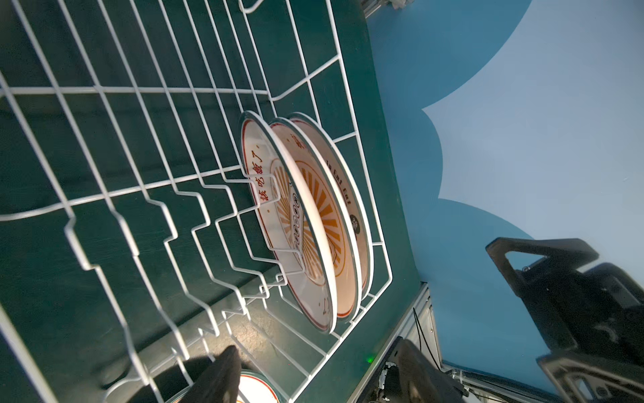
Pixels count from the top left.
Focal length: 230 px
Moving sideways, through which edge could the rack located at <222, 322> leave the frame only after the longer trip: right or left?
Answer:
right
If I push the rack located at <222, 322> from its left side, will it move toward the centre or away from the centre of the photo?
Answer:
toward the centre
